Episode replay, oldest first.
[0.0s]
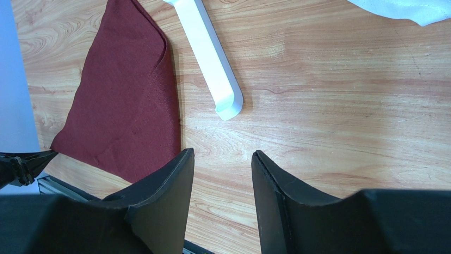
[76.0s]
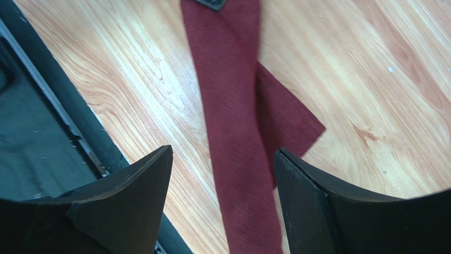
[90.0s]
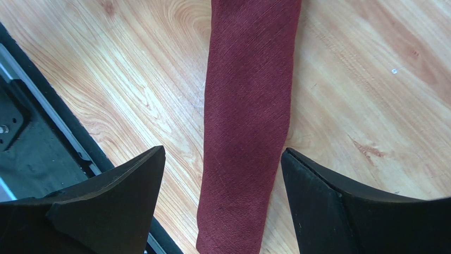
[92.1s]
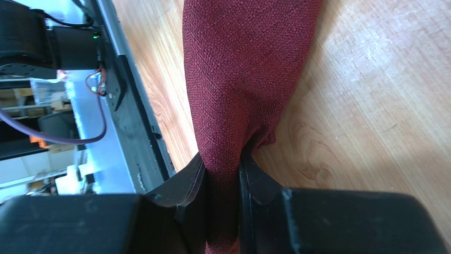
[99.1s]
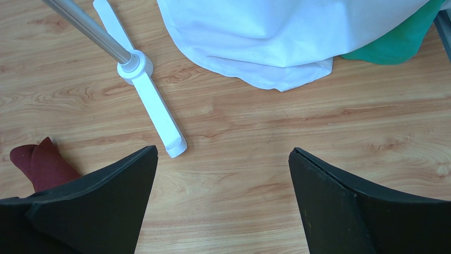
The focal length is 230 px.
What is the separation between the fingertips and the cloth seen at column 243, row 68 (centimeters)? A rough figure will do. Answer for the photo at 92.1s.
Estimated at 6 cm.

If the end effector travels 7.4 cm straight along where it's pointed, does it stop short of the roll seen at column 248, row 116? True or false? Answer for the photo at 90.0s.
False

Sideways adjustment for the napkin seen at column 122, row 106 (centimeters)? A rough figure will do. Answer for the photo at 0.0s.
Something like 18 cm to the left.

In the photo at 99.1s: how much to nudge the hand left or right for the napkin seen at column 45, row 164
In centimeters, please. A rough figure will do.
31 cm to the left or so.

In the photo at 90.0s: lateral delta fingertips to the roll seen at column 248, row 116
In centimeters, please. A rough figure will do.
Maybe 2 cm to the right.

